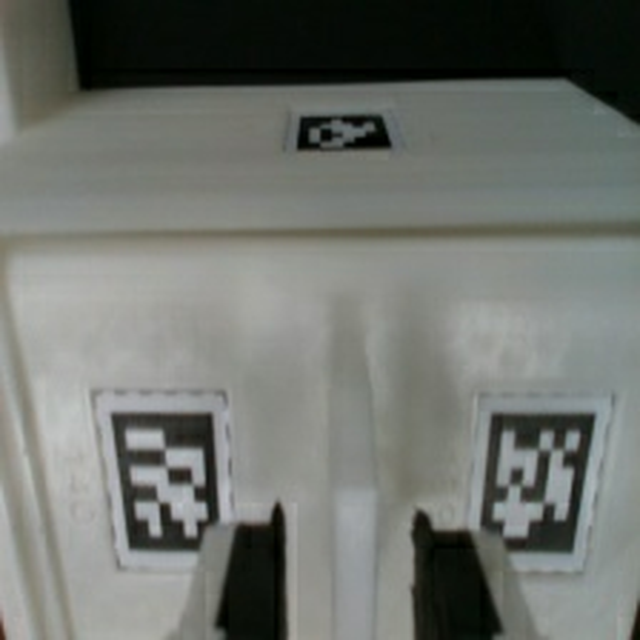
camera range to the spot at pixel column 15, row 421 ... 87 mm
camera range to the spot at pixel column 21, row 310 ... 82 mm
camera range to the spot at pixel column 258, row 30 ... 122 mm
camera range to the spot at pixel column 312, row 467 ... 90 mm
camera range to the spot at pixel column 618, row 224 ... 77 mm
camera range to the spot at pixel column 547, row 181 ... 79 mm
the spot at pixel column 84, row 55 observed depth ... 123 mm
